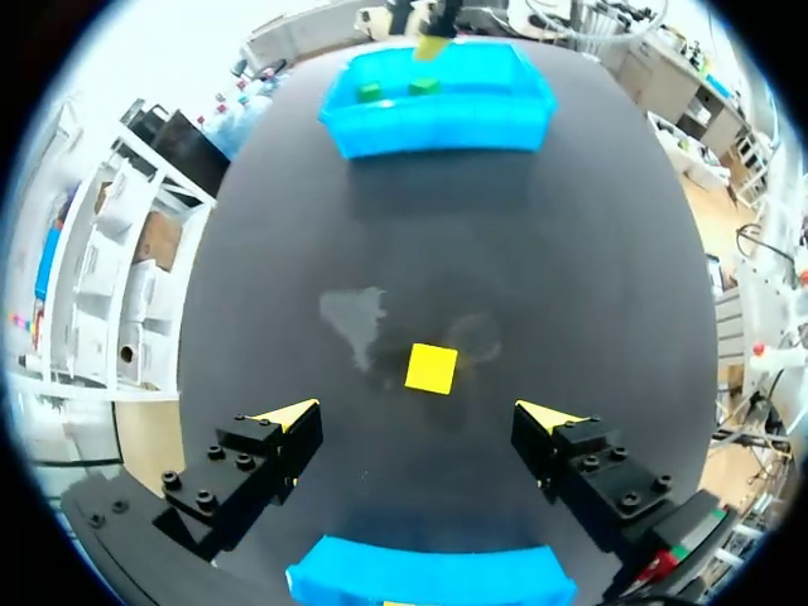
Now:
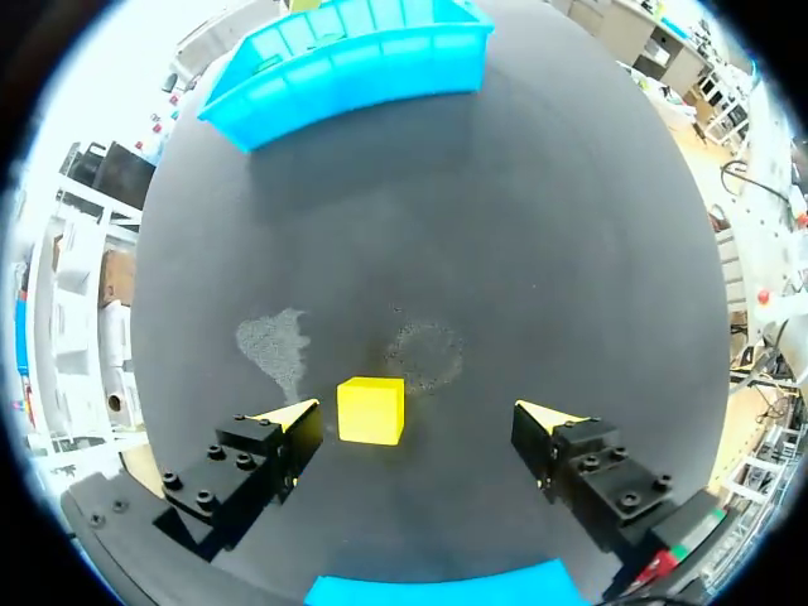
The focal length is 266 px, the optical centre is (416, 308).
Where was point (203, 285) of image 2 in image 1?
[292, 256]
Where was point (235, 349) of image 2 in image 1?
[315, 311]
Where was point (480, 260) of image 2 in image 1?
[523, 278]
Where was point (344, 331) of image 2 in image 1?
[417, 311]
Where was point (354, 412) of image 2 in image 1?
[421, 364]
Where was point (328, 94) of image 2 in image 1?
[427, 131]
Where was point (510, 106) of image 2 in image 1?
[560, 166]
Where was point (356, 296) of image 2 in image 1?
[431, 287]
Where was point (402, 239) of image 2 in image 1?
[470, 253]
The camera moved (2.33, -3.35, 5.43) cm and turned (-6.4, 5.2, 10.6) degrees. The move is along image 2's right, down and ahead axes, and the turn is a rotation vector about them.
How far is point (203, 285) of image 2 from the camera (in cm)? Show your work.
In image 1: (292, 256)
Lens distortion: too large to triangulate
Estimated depth ≈ 17.0 cm
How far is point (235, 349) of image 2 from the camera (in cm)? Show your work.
In image 1: (315, 311)
Lens distortion: too large to triangulate
Estimated depth ≈ 16.2 cm
